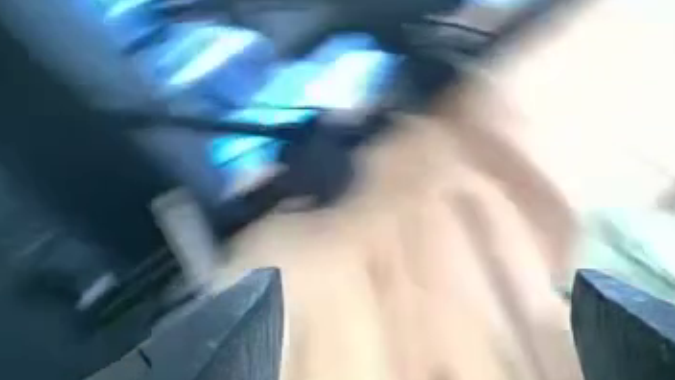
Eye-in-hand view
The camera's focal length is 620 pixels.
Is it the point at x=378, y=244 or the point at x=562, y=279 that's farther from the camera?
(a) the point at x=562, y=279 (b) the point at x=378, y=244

(b) the point at x=378, y=244

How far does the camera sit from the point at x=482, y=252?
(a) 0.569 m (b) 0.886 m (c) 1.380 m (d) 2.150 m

(a) 0.569 m

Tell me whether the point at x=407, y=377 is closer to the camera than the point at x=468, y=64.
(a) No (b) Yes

(b) Yes

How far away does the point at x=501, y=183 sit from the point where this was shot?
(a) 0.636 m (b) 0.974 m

(a) 0.636 m

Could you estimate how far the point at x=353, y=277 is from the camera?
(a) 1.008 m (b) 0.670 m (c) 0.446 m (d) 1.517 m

(b) 0.670 m

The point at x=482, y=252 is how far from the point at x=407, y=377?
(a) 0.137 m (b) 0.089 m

(a) 0.137 m

